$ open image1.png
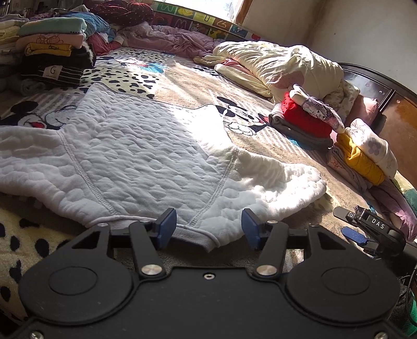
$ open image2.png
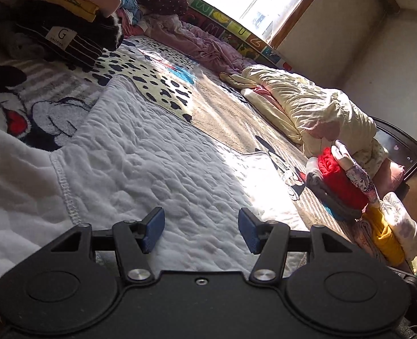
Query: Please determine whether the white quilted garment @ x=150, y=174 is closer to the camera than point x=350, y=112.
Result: Yes.
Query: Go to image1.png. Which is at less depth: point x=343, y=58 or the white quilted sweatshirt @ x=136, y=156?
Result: The white quilted sweatshirt @ x=136, y=156.
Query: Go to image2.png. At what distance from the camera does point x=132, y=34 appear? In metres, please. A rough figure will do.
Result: 0.76 m.
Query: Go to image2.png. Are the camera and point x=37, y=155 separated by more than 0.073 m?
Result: Yes.
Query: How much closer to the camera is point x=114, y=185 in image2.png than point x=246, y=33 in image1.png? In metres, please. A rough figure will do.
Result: 1.31 m.
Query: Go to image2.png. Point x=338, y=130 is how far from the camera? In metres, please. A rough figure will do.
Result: 0.81 m.
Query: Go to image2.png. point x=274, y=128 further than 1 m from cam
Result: No.
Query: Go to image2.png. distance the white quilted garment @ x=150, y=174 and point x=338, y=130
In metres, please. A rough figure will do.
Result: 0.91 m.
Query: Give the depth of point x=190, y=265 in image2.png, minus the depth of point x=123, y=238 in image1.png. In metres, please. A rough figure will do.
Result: 0.05 m.
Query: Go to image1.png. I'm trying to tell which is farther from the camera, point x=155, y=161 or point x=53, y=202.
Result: Point x=155, y=161.
